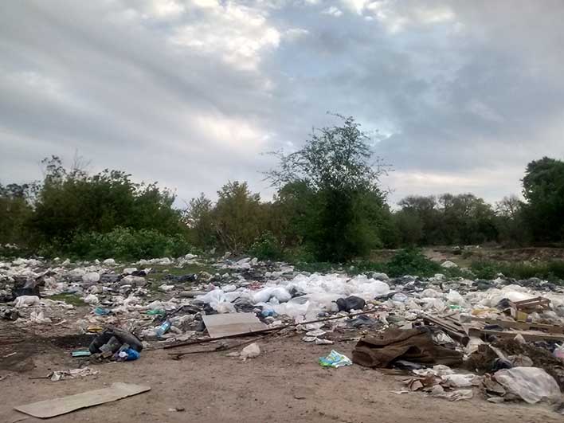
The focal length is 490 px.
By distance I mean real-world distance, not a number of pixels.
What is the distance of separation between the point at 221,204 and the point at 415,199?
28.1 metres

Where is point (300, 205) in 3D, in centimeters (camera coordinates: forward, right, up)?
(1562, 59, 20)

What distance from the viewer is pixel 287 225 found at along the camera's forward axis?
19109 millimetres

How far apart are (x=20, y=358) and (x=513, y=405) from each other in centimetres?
454

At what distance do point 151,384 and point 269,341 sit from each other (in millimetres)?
1780

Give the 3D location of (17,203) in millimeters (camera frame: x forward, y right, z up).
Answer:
(23214, -12427, 373)

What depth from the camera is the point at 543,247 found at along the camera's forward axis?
26.3m

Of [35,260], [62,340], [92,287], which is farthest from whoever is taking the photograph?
[35,260]

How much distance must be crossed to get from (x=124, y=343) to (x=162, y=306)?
210cm

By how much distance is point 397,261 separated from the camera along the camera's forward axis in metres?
12.5

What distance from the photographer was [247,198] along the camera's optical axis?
20.3 meters

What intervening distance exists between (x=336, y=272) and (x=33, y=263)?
8.68m

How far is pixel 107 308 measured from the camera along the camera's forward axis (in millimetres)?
7447

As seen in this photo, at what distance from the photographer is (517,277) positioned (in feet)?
42.5

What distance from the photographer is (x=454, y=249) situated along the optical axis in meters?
30.9

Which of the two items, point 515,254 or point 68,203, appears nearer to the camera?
point 68,203

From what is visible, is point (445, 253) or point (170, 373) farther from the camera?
point (445, 253)

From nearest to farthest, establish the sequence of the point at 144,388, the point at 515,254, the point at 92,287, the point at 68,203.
the point at 144,388
the point at 92,287
the point at 68,203
the point at 515,254

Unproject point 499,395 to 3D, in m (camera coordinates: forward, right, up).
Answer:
(3.86, 1.70, -1.44)

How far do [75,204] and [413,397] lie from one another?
18.7 metres

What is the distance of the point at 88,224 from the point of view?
20100mm

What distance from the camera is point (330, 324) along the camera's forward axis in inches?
250

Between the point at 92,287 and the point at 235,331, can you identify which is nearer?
the point at 235,331
